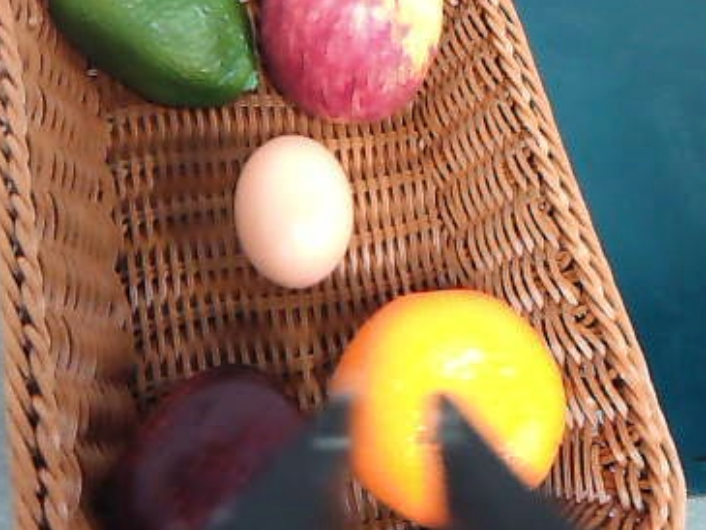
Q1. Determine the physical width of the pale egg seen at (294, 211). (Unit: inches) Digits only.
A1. 1.7

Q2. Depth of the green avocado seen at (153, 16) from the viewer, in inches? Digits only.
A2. 12.5

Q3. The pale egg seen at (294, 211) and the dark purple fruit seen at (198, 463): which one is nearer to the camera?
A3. dark purple fruit

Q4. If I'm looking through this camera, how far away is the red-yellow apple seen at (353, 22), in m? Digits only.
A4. 0.314

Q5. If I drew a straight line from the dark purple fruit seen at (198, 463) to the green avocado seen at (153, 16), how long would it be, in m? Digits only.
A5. 0.160

